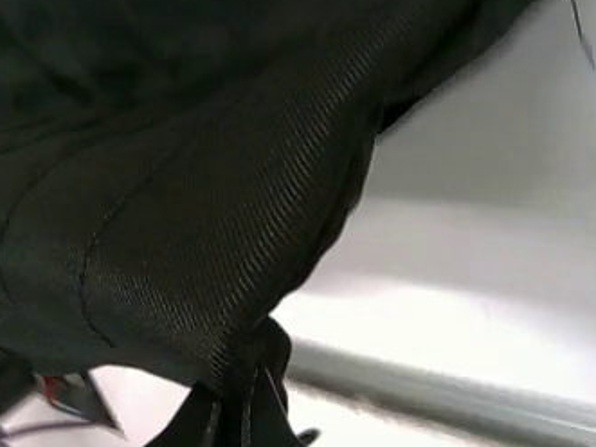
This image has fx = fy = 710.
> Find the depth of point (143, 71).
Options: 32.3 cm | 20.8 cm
32.3 cm
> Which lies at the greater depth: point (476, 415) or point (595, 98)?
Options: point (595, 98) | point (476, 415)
point (476, 415)
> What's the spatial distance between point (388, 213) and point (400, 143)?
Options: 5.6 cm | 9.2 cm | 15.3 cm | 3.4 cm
3.4 cm
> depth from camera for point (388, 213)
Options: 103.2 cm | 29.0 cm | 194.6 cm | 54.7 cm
29.0 cm
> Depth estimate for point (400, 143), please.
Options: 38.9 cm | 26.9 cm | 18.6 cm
26.9 cm
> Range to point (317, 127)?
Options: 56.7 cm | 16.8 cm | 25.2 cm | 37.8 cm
16.8 cm
